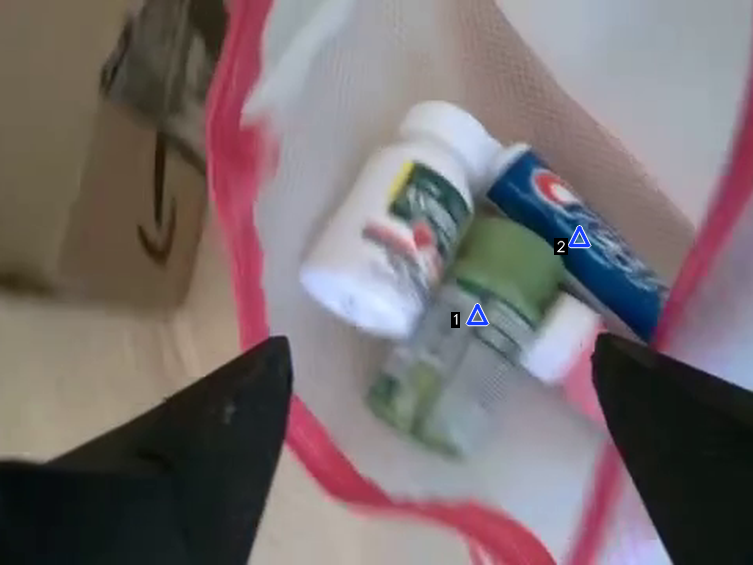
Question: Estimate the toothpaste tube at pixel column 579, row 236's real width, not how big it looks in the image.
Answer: 2.6 cm

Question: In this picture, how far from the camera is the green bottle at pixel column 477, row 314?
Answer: 20.6 cm

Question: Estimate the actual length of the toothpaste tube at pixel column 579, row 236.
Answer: 9.5 cm

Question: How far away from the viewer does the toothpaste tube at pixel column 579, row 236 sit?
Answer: 22.1 cm

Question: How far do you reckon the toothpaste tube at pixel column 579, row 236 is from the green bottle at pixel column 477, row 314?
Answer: 5.9 cm

